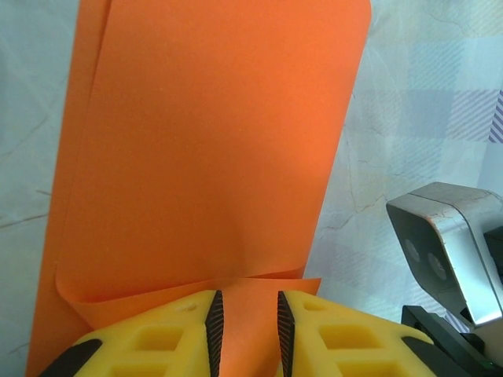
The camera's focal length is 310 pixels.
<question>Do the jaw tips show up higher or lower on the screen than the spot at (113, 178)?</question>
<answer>lower</answer>
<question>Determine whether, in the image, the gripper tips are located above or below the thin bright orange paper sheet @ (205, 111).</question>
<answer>below</answer>
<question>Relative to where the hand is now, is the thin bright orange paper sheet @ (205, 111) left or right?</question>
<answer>left</answer>
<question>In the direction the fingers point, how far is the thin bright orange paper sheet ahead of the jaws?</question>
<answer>1.1 cm</answer>
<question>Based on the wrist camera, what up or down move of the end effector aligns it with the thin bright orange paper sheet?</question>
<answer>5.6 cm up</answer>
